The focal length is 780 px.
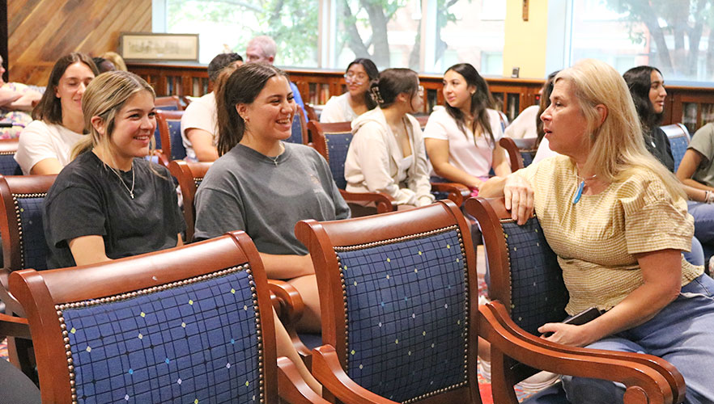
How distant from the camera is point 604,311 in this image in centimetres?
200

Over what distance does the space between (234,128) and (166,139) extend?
2062 mm

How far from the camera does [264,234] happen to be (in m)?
2.48

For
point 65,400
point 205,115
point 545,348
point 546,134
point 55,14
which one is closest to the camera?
point 65,400

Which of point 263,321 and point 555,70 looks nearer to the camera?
point 263,321

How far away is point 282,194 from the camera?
2.52m

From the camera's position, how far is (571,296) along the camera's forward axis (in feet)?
6.83

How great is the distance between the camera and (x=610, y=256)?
6.47 ft

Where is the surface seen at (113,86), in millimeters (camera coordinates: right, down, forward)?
(-759, -362, 2430)

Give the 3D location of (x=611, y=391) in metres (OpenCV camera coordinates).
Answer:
(0.55, 0.41, 1.70)

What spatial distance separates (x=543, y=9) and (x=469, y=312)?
5.51 meters

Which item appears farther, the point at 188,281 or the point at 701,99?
the point at 701,99

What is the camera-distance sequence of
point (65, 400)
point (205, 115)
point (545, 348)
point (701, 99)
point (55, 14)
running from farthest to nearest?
1. point (55, 14)
2. point (701, 99)
3. point (205, 115)
4. point (545, 348)
5. point (65, 400)

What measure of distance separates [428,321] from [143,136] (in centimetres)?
115

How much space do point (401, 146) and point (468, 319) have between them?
93.4 inches

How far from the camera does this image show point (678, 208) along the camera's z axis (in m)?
1.94

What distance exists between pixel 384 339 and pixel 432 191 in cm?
276

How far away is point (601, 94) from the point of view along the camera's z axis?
1.98 meters

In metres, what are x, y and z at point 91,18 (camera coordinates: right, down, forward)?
(-3.14, -2.16, 9.19)

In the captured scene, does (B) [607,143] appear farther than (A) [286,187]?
No

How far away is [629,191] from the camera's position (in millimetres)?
1948

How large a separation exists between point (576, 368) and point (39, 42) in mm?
8397

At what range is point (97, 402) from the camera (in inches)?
49.3
